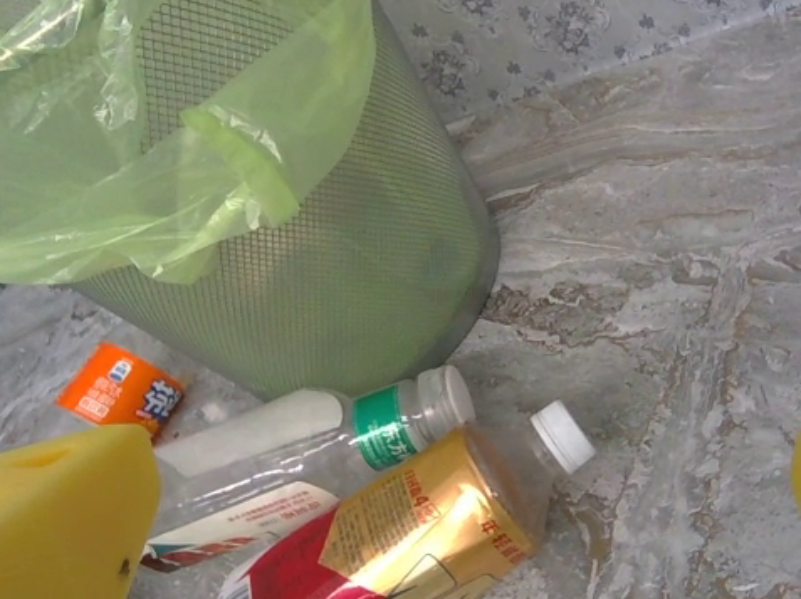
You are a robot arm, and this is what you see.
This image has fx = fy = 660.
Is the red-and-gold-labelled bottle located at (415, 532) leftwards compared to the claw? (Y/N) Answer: Y.
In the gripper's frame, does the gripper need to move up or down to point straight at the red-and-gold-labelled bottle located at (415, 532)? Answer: Down.
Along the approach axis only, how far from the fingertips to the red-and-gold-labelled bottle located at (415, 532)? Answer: 11.9 cm.
